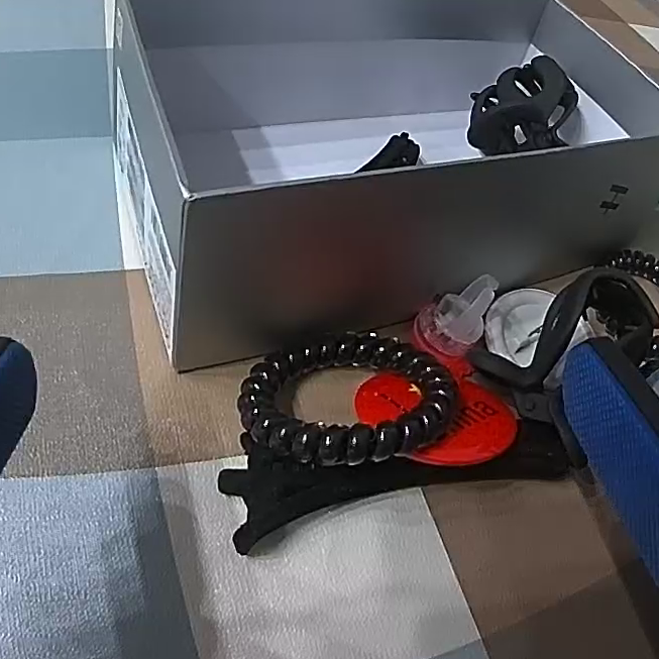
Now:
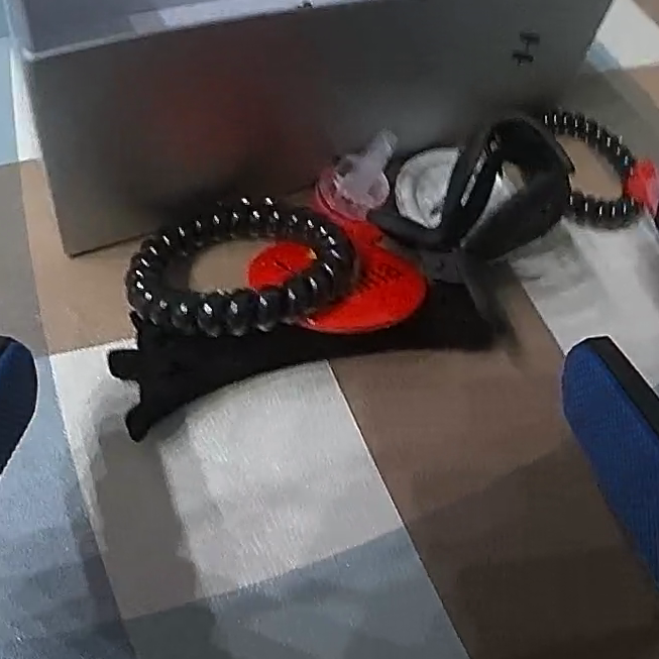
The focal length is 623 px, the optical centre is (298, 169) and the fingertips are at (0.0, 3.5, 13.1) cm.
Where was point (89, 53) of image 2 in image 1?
[237, 197]
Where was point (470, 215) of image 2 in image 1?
[557, 355]
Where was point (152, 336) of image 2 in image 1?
[264, 459]
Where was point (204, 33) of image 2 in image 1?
[336, 185]
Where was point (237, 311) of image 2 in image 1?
[356, 444]
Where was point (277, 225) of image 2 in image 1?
[380, 358]
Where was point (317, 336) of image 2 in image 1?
[419, 468]
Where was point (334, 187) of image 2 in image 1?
[434, 324]
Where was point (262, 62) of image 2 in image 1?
[389, 211]
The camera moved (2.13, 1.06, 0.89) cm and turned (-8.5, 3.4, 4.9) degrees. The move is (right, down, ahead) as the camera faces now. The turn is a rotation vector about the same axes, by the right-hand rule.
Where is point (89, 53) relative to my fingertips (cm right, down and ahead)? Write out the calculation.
Match in image 1: (237, 197)
Lens distortion: too large to triangulate
Estimated depth ≈ 11.5 cm
Right of the camera ≈ -4.1 cm
Down from the camera ≈ -2.2 cm
Offset = (right, down, depth) - fingertips = (-4.1, -2.2, 11.5) - (0.0, 3.5, 13.1) = (-4.1, -5.7, -1.6) cm
Between the fingers? no
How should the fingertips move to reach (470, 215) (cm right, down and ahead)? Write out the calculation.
Match in image 1: (557, 355)
Lens distortion: too large to triangulate
Estimated depth ≈ 14.5 cm
Right of the camera = (x - centre x) · depth / focal length = (470 - 298) · 14.5 / 623 = 4.0 cm
Down from the camera = (y - centre y) · depth / focal length = (215 - 169) · 14.5 / 623 = 1.1 cm
Offset = (right, down, depth) - fingertips = (4.0, 1.1, 14.5) - (0.0, 3.5, 13.1) = (4.0, -2.4, 1.4) cm
Between the fingers? no
